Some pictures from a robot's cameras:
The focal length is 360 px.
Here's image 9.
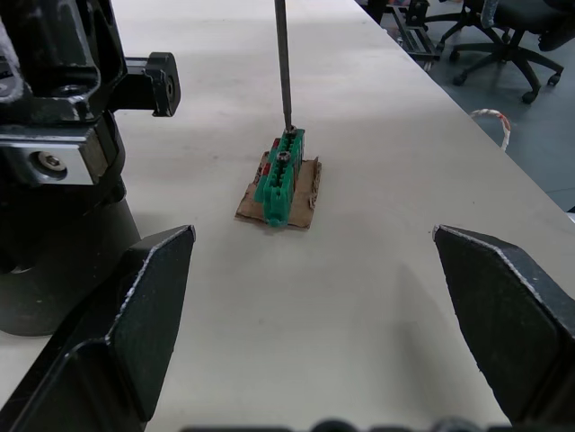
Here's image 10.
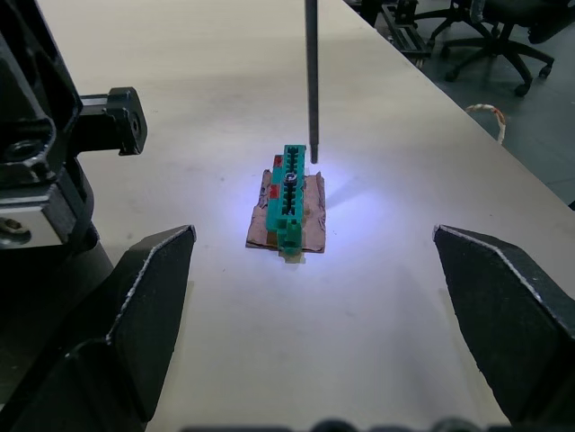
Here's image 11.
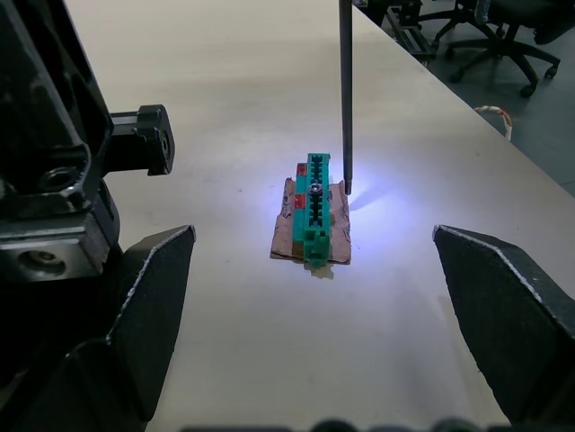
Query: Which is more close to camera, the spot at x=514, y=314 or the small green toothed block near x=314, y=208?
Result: the spot at x=514, y=314
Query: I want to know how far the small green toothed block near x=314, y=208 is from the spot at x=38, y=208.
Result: about 9 centimetres
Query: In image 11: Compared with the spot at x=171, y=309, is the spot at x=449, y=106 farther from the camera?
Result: yes
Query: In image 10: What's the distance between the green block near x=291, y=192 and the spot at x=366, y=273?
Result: about 4 centimetres
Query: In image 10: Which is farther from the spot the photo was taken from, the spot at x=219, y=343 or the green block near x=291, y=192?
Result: the green block near x=291, y=192
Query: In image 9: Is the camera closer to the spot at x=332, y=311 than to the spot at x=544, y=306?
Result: no
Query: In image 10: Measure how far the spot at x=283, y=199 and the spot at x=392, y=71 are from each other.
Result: about 16 centimetres
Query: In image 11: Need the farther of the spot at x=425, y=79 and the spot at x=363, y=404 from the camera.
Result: the spot at x=425, y=79
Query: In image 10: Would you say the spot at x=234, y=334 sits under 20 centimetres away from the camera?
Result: yes
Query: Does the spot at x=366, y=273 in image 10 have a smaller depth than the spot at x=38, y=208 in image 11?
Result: no
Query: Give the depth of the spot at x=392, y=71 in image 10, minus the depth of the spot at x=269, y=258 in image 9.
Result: 11 centimetres
